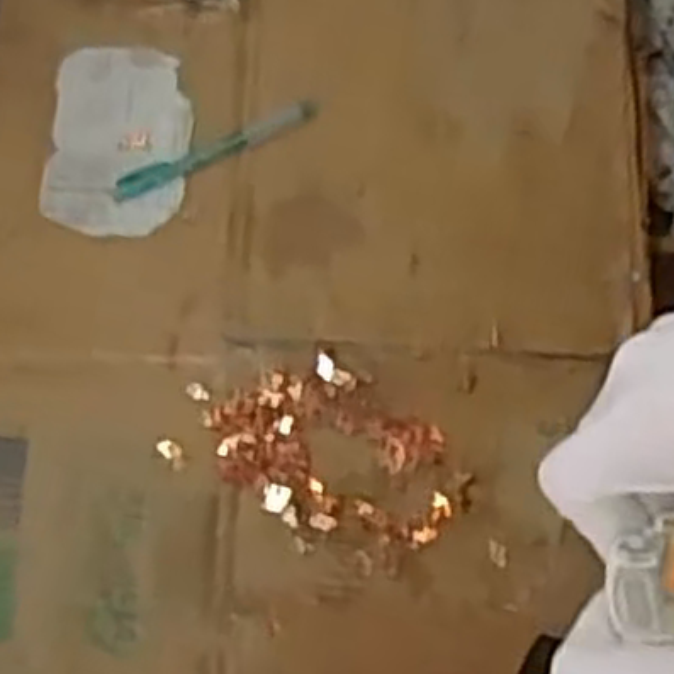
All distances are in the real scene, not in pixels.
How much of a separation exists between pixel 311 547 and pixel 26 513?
158 millimetres

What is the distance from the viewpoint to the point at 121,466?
679 millimetres

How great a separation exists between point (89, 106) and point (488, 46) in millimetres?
242

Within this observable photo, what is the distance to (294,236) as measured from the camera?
2.314 ft

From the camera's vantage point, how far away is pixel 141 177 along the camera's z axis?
710 millimetres

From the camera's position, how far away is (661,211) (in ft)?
3.44

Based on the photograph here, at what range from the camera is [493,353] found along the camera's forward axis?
706 millimetres

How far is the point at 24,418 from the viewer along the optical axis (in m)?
0.68

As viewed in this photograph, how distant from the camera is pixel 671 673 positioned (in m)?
0.36

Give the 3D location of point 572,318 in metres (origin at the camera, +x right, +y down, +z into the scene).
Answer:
(0.134, -0.011, 0.712)

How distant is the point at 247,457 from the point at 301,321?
0.08 meters

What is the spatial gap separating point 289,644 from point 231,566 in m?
0.05

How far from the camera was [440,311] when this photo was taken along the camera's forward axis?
707 millimetres

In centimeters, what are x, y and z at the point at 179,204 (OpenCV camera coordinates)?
(-9.2, -7.7, 70.9)

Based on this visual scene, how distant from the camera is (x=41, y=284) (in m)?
0.70

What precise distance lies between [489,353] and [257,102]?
20.0cm

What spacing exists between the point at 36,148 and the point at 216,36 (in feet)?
0.42

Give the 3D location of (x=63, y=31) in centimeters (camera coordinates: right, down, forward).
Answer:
(-16.4, -18.3, 72.3)

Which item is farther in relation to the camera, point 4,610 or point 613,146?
point 613,146
